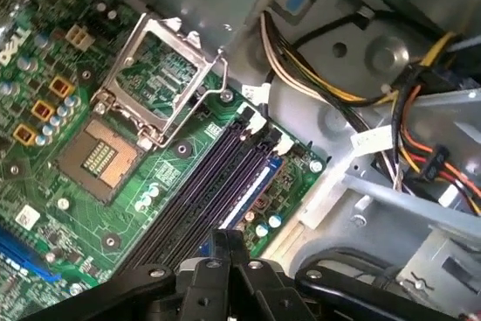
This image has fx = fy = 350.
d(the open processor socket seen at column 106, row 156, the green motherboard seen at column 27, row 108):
0.057m.
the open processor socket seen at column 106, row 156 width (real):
0.040m.
